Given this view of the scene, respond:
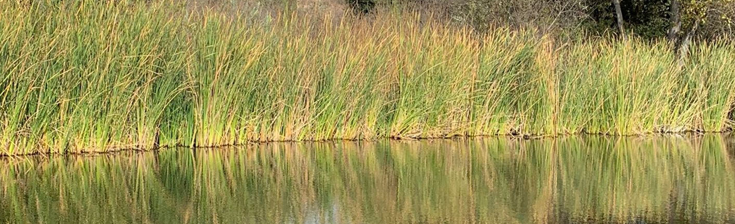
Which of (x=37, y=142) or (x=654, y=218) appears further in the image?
(x=37, y=142)

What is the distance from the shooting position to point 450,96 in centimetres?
1013

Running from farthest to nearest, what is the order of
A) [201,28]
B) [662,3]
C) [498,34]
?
1. [662,3]
2. [498,34]
3. [201,28]

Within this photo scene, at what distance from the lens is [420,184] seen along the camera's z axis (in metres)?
6.60

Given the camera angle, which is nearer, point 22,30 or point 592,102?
point 22,30

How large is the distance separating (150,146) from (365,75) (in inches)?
90.8

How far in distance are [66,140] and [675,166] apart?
195 inches

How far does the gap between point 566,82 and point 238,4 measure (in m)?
3.76

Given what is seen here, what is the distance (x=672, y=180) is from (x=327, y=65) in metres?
3.45

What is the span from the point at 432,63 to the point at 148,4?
296cm

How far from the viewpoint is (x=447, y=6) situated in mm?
19079

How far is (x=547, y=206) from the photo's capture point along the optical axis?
576 cm

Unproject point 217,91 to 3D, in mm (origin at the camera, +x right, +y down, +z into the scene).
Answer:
(-1282, -178, 8359)

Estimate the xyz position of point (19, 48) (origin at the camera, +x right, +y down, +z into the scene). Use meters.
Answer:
(-2.52, -0.46, 7.04)

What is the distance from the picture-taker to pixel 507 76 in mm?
10509

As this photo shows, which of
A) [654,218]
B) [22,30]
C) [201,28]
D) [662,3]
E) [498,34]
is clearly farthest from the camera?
[662,3]

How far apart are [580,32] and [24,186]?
8.90 metres

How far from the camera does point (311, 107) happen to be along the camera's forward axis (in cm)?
926

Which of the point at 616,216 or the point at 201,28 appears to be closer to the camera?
the point at 616,216

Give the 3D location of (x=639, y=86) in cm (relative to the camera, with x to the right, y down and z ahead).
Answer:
(311, -30, 1127)

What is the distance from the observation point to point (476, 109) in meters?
10.5

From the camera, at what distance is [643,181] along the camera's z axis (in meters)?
7.10

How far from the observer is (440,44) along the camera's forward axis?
33.5ft
